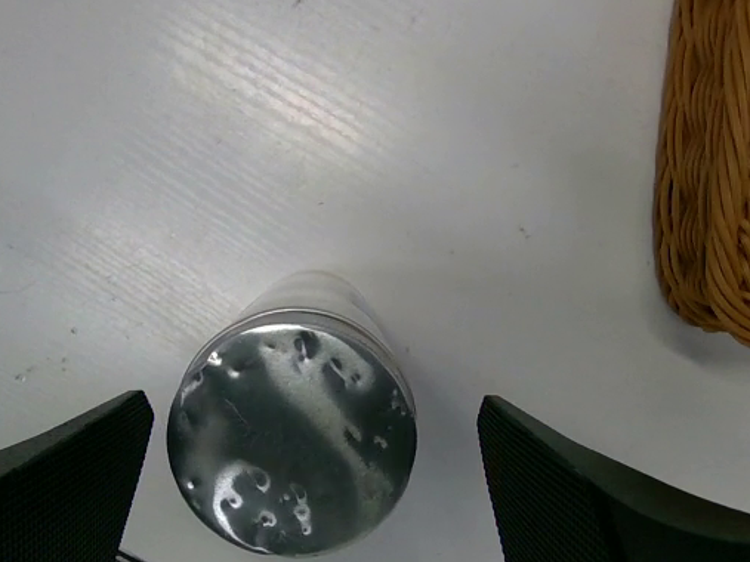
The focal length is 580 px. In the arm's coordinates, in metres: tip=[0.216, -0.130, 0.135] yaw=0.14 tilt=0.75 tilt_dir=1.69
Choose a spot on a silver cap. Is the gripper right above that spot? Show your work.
Silver cap: at (292, 423)
Going straight down, the gripper lands at: (310, 403)
Offset right in the picture ≈ -0.003 m
Offset up in the picture ≈ 0.000 m
Picture right, in the arm's axes = (cos(yaw), sin(yaw)) = (cos(0.14), sin(0.14)) = (0.990, 0.140)
Picture up, in the arm's axes = (-sin(yaw), cos(yaw)) = (-0.140, 0.990)
Move = offset right · picture right + offset up · picture up = -0.003 · (0.990, 0.140) + 0.000 · (-0.140, 0.990) = (-0.003, 0.000) m
Goal = tip + move = (0.216, -0.130) + (-0.003, 0.000) = (0.213, -0.130) m
Distance to move = √((-0.003)² + 0.000²) = 0.003 m
Lined up (within 0.02 m)? 0.003 < 0.02, so yes
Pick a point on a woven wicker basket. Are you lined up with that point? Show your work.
Woven wicker basket: at (731, 194)
Going straight down, the gripper lands at: (310, 403)
Offset right in the picture ≈ 0.150 m
Offset up in the picture ≈ 0.062 m
Picture right, in the arm's axes = (cos(yaw), sin(yaw)) = (cos(0.14), sin(0.14)) = (0.990, 0.140)
Picture up, in the arm's axes = (-sin(yaw), cos(yaw)) = (-0.140, 0.990)
Move = offset right · picture right + offset up · picture up = 0.150 · (0.990, 0.140) + 0.062 · (-0.140, 0.990) = (0.140, 0.082) m
Goal = tip + move = (0.216, -0.130) + (0.140, 0.082) = (0.356, -0.048) m
Distance to move = √(0.140² + 0.082²) = 0.162 m
Lined up (within 0.02 m)? 0.162 ≥ 0.02, so no
